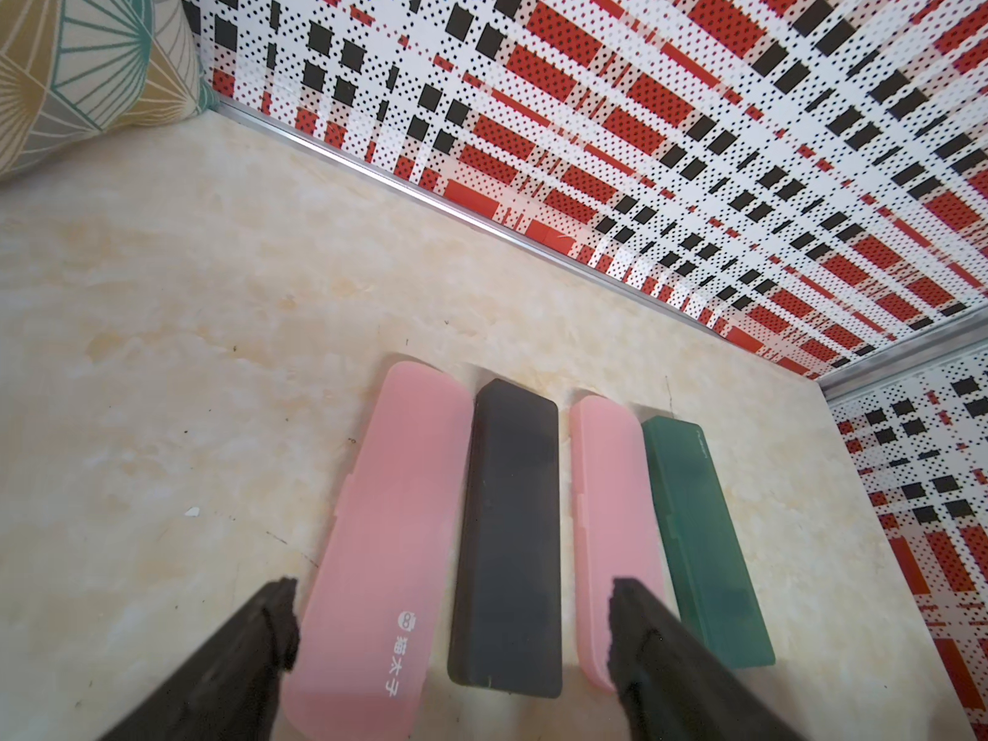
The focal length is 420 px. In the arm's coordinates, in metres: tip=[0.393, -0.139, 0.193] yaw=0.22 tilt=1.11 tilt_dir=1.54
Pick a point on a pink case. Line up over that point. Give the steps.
Pink case: pixel (367, 626)
Spot straight below the gripper: (308, 635)
Error right in the image ≈ 0.033 m
Error up in the image ≈ 0.005 m
Image right, in the arm's axes = (cos(yaw), sin(yaw)) = (cos(0.22), sin(0.22)) = (0.976, 0.218)
Image up, in the arm's axes = (-sin(yaw), cos(yaw)) = (-0.218, 0.976)
Move = error right * image right + error up * image up = 0.033 * (0.976, 0.218) + 0.005 * (-0.218, 0.976) = (0.031, 0.012) m
Target = tip + move = (0.393, -0.139) + (0.031, 0.012) = (0.424, -0.127) m
Distance to move = sqrt(0.031^2 + 0.012^2) = 0.033 m
Already lined up (within 0.02 m)? 0.033 >= 0.02, so no
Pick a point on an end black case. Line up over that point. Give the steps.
End black case: pixel (507, 621)
Spot straight below the gripper: (308, 635)
Error right in the image ≈ 0.113 m
Error up in the image ≈ 0.007 m
Image right, in the arm's axes = (cos(yaw), sin(yaw)) = (cos(0.22), sin(0.22)) = (0.976, 0.218)
Image up, in the arm's axes = (-sin(yaw), cos(yaw)) = (-0.218, 0.976)
Move = error right * image right + error up * image up = 0.113 * (0.976, 0.218) + 0.007 * (-0.218, 0.976) = (0.109, 0.031) m
Target = tip + move = (0.393, -0.139) + (0.109, 0.031) = (0.502, -0.108) m
Distance to move = sqrt(0.109^2 + 0.031^2) = 0.113 m
Already lined up (within 0.02 m)? 0.113 >= 0.02, so no
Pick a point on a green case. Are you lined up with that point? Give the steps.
Green case: pixel (709, 572)
Spot straight below the gripper: (308, 635)
Error right in the image ≈ 0.316 m
Error up in the image ≈ 0.045 m
Image right, in the arm's axes = (cos(yaw), sin(yaw)) = (cos(0.22), sin(0.22)) = (0.976, 0.218)
Image up, in the arm's axes = (-sin(yaw), cos(yaw)) = (-0.218, 0.976)
Move = error right * image right + error up * image up = 0.316 * (0.976, 0.218) + 0.045 * (-0.218, 0.976) = (0.299, 0.113) m
Target = tip + move = (0.393, -0.139) + (0.299, 0.113) = (0.692, -0.026) m
Distance to move = sqrt(0.299^2 + 0.113^2) = 0.320 m
Lined up (within 0.02 m)? 0.320 >= 0.02, so no
